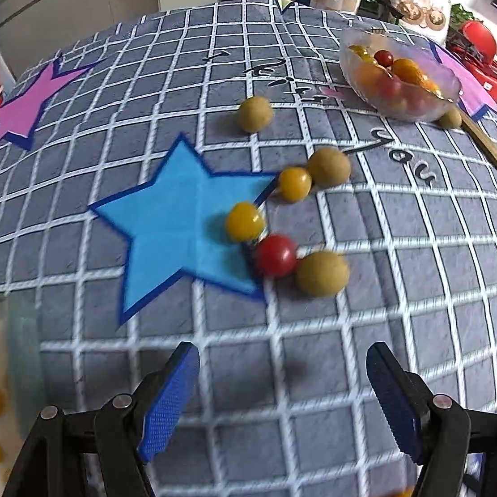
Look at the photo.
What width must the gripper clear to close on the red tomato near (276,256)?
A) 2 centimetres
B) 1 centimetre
A
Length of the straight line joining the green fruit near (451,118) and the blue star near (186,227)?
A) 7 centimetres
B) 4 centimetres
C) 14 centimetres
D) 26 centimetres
D
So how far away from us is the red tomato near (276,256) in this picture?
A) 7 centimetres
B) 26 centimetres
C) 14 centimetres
C
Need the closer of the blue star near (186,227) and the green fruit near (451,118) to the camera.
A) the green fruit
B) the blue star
B
